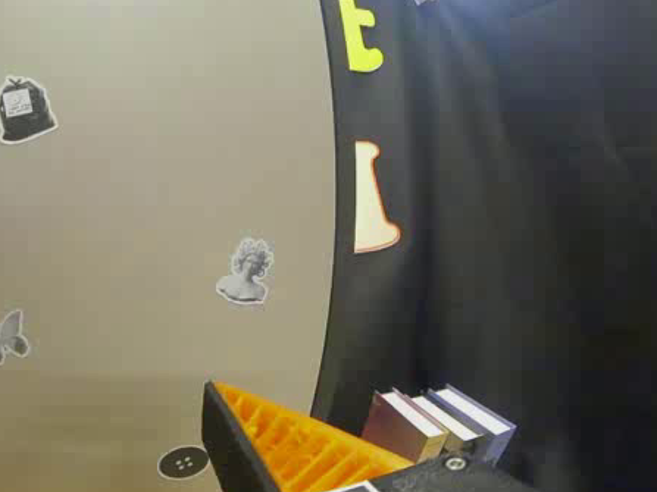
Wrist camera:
| direct distance point (3, 356)–point (285, 312) (cm) | 21 |
| lens-to-point (3, 356) distance (cm) | 27 |
| point (249, 171) depth (cm) | 31 |
| point (60, 275) camera depth (cm) | 27 |
| estimated depth of point (31, 184) (cm) | 26 |
| true distance point (60, 275) to point (396, 209) (cm) | 89 |
| farther of point (396, 209) and point (134, 442) | point (396, 209) |
| sensor-to-point (285, 312) distance (cm) | 34 |
